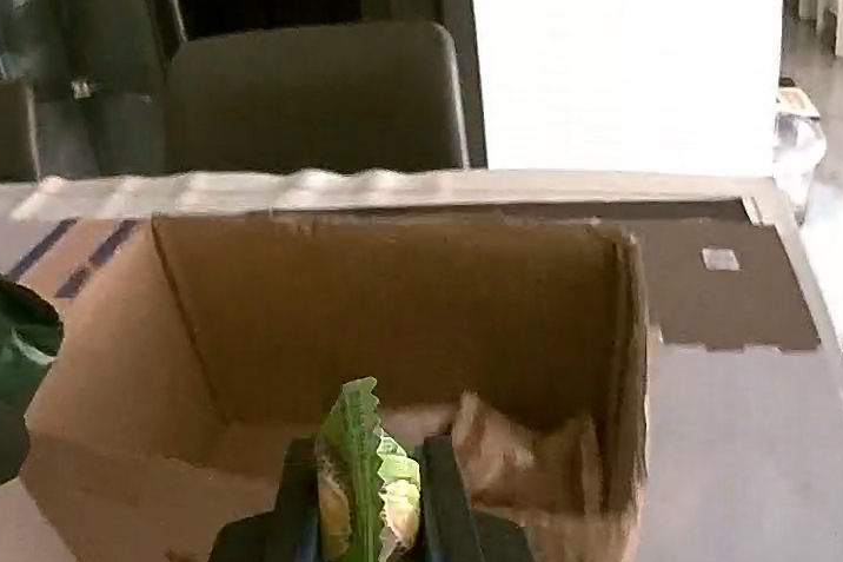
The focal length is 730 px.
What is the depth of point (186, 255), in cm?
35.7
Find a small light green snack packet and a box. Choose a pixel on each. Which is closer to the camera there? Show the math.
Small light green snack packet: pixel (367, 475), depth ≈ 9.1 cm
Box: pixel (211, 348), depth ≈ 39.2 cm
Depths: 9.1 < 39.2
Answer: small light green snack packet
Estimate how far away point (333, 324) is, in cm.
35.5
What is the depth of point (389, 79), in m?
0.79
